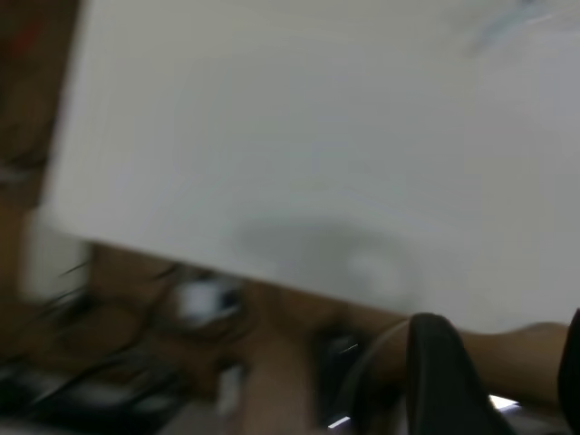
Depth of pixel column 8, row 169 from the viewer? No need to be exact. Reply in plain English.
1.3 meters.
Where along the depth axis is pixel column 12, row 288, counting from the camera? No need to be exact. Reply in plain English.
I'd say 1.3 meters.
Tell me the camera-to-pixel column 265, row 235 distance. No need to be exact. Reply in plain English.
That's 0.5 meters.
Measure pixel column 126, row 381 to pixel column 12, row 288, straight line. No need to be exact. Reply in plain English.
Straight line: 0.4 meters.
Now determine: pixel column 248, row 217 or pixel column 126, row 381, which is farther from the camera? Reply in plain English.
It would be pixel column 126, row 381.
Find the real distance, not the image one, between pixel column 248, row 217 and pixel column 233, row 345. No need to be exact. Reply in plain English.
0.8 meters or so.
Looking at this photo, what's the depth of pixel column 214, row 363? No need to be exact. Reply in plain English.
Its depth is about 1.2 meters.
